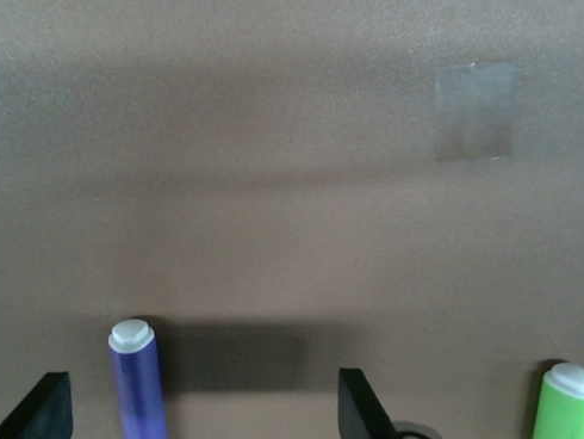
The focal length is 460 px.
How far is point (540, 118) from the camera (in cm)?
14.1
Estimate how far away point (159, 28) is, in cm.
13.5
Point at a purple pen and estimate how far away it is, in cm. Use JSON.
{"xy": [132, 338], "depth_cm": 15.7}
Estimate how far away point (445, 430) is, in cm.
17.4
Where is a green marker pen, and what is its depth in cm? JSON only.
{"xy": [570, 391], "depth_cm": 16.0}
